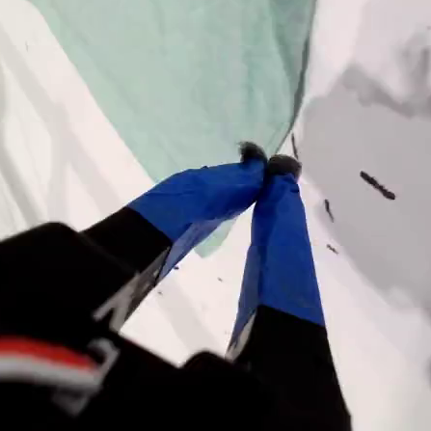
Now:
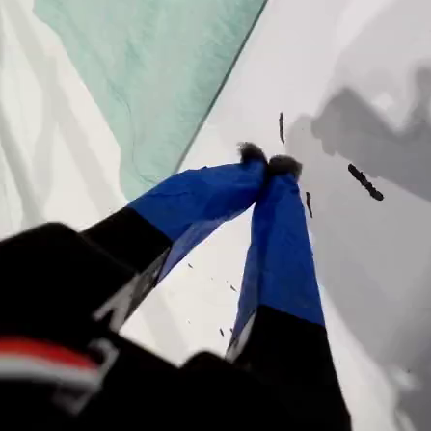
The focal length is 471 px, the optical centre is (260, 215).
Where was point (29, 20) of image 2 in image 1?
[33, 69]
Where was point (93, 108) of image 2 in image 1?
[107, 143]
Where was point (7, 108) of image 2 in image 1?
[14, 154]
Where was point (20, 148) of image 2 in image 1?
[31, 190]
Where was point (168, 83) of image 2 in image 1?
[183, 112]
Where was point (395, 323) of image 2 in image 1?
[423, 295]
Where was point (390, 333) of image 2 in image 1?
[419, 305]
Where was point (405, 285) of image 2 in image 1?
[428, 261]
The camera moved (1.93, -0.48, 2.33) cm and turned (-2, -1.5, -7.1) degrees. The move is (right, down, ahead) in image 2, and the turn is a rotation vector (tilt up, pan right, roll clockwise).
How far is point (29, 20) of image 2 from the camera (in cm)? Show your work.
Match in image 1: (33, 69)
Lens distortion: small
Corrected for the turn = (33, 69) rotated by (2, 1.5, 7.1) degrees = (66, 26)
Parallax in x = 66 - 29 = 37 px
Pixels from centre = 66 - 260 = -194 px
Depth = (focal length * move right - pixels from centre * move ahead) / parallax = (471 * 1.93 - (-194) * 2.33) / 37 = (909.03 - (-452.02)) / 37 = 1361.05 / 37 = 36.8 cm
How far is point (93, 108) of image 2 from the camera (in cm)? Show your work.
Match in image 1: (107, 143)
Lens distortion: small
Corrected for the turn = (107, 143) rotated by (2, 1.5, 7.1) degrees = (131, 109)
Parallax in x = 131 - 93 = 38 px
Pixels from centre = 131 - 260 = -129 px
Depth = (focal length * move right - pixels from centre * move ahead) / parallax = (471 * 1.93 - (-129) * 2.33) / 38 = (909.03 - (-300.57)) / 38 = 1209.6 / 38 = 31.8 cm
